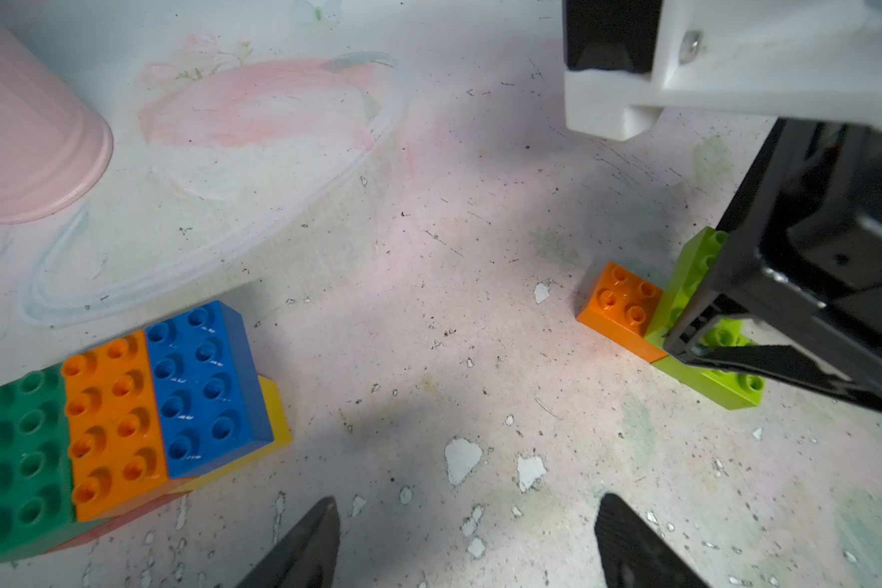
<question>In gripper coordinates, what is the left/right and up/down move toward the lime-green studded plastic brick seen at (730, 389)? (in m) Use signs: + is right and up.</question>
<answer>[+0.134, -0.024]</answer>
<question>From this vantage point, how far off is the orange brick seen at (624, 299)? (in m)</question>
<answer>0.182</answer>
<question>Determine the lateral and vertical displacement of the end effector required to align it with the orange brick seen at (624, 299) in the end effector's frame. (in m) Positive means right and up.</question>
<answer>[+0.084, +0.010]</answer>
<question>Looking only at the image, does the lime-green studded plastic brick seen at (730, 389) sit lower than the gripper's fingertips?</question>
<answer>no</answer>
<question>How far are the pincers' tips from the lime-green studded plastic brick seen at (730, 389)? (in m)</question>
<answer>0.155</answer>
